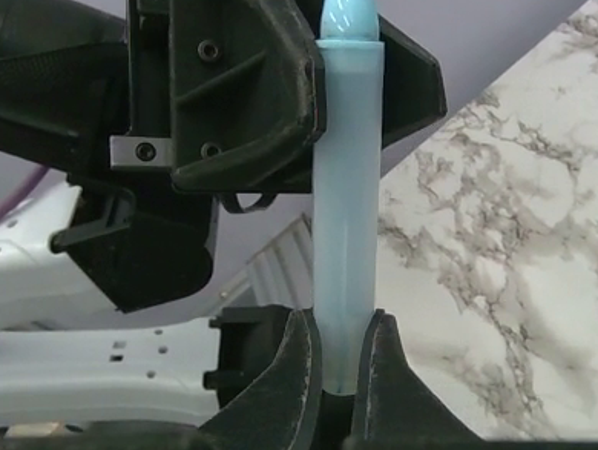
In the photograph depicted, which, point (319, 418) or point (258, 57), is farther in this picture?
point (258, 57)

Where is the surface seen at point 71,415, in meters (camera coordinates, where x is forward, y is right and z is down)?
(0.407, -0.147, 0.125)

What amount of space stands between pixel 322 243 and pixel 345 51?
40 mm

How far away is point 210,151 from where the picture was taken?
0.172 meters

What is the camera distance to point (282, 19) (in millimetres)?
136

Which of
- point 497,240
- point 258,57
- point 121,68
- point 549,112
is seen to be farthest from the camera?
point 549,112

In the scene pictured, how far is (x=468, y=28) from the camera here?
64.1 cm

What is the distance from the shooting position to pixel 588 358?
0.392 m

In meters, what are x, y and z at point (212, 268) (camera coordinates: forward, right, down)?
(0.312, -0.043, 0.022)

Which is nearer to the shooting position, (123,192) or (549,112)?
(123,192)

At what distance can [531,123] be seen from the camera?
0.564 metres

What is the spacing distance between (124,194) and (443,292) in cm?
31.2

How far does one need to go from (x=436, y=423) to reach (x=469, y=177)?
52.5cm

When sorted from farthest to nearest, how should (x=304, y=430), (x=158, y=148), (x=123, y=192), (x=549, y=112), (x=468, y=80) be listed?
(x=468, y=80) → (x=549, y=112) → (x=123, y=192) → (x=158, y=148) → (x=304, y=430)

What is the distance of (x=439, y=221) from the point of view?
1.869ft

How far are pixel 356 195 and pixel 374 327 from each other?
2.9cm

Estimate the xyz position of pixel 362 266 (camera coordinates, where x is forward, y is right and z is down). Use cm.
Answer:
(13.2, 1.4, 0.9)

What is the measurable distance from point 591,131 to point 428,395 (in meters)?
0.492

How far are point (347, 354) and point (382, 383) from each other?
0.017 m

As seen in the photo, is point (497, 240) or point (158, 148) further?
point (497, 240)

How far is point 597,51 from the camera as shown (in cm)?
56.1

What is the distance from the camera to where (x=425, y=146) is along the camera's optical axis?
2.136 feet

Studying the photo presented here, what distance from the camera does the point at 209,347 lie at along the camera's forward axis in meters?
0.411
